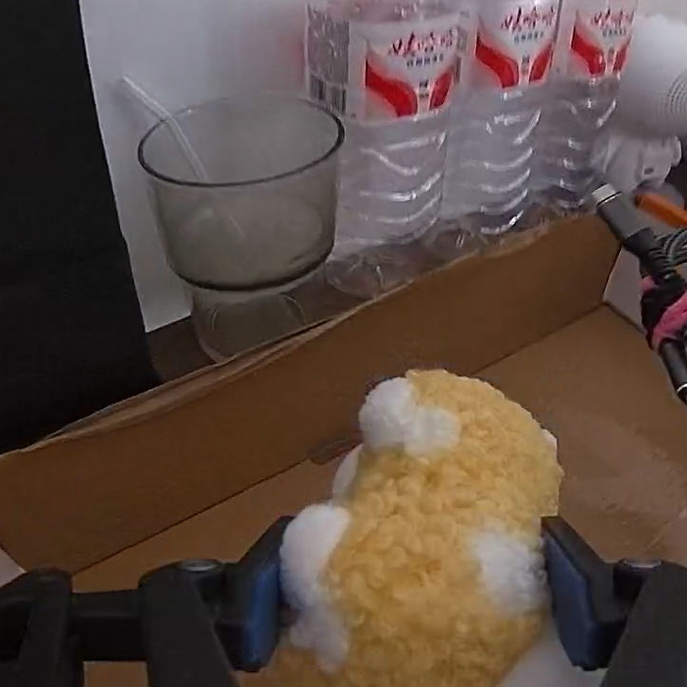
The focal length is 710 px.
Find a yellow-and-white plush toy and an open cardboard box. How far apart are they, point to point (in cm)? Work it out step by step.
Yellow-and-white plush toy: pixel (426, 540), depth: about 12.7 cm
Open cardboard box: pixel (199, 426), depth: about 23.5 cm
Difference across the image: about 7.8 cm
Depth difference = 23.5 - 12.7 = 10.8 cm
Distance = sqrt(difference across the image^2 + depth difference^2) = sqrt(7.8^2 + 10.8^2) = 13.3 cm
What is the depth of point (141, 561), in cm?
24.3
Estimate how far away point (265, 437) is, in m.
0.259
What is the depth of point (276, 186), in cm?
25.3
